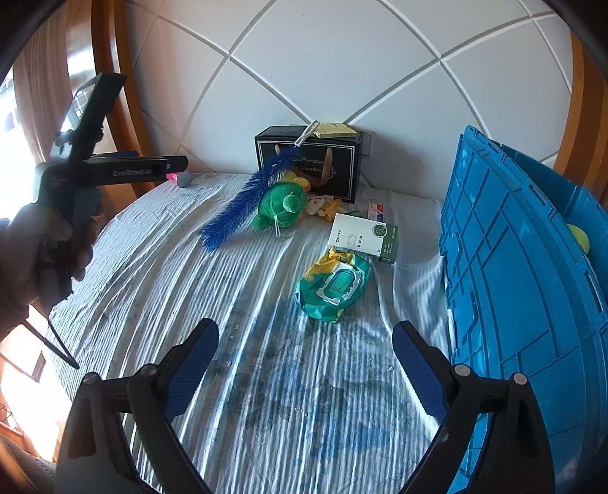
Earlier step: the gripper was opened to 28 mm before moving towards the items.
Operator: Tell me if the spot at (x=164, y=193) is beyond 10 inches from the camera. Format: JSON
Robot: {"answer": true}
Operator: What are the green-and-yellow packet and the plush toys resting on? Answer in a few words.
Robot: A striped sheet
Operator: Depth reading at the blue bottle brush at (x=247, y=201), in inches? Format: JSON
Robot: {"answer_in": 21.1}
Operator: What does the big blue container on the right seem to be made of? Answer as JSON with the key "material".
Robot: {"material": "plastic"}
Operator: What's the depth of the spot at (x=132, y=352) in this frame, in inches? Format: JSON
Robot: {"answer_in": 13.7}
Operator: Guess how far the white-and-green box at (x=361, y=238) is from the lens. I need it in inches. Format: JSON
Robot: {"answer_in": 18.7}
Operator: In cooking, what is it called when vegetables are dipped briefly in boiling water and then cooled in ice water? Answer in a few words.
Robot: Blanching
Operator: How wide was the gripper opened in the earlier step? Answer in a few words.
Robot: 28 mm
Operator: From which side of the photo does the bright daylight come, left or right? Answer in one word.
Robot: Left
